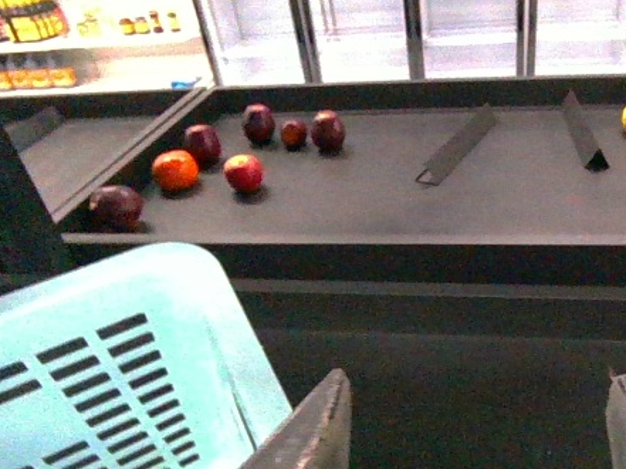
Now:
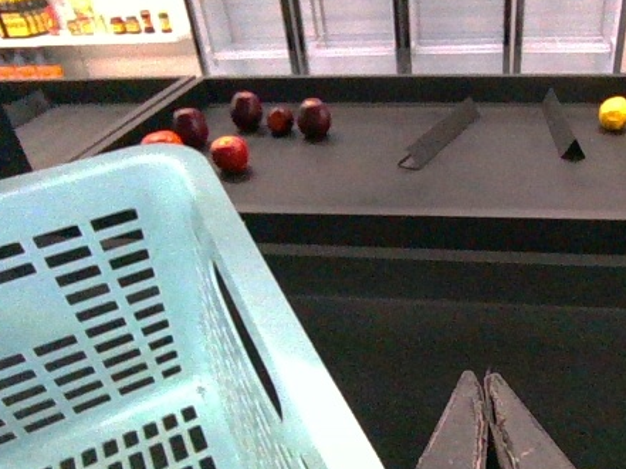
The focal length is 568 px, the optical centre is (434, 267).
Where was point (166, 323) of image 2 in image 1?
[182, 416]
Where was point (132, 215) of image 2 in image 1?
[141, 319]
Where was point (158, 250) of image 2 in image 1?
[170, 350]
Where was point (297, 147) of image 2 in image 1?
[312, 161]
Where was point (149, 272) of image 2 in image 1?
[162, 371]
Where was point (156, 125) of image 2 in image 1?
[169, 143]
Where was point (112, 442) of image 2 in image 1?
out of view
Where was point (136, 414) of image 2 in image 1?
out of view
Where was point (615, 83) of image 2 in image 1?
out of view
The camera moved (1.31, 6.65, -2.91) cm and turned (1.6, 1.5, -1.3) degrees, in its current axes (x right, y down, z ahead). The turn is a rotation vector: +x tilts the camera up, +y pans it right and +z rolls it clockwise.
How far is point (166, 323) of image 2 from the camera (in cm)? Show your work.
In image 1: (182, 416)
Lens distortion: small
Without the rotation = (182, 416) rotated by (-1.6, -1.5, 1.3) degrees = (158, 429)
Disparity in y = 429 - 323 = 106 px
Pixels from centre = 429 - 267 = 162 px
Depth = (focal length · move down - pixels from centre · move ahead) / disparity = (568 · 6.65 - 162 · (-2.91)) / 106 = (3777.2 - (-471.42)) / 106 = 4248.62 / 106 = 40.1 cm
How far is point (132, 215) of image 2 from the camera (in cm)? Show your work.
In image 1: (141, 319)
Lens distortion: small
Without the rotation = (141, 319) rotated by (-1.6, -1.5, 1.3) degrees = (120, 329)
Disparity in y = 329 - 215 = 114 px
Pixels from centre = 329 - 267 = 62 px
Depth = (focal length · move down - pixels from centre · move ahead) / disparity = (568 · 6.65 - 62 · (-2.91)) / 114 = (3777.2 - (-180.42)) / 114 = 3957.62 / 114 = 34.7 cm
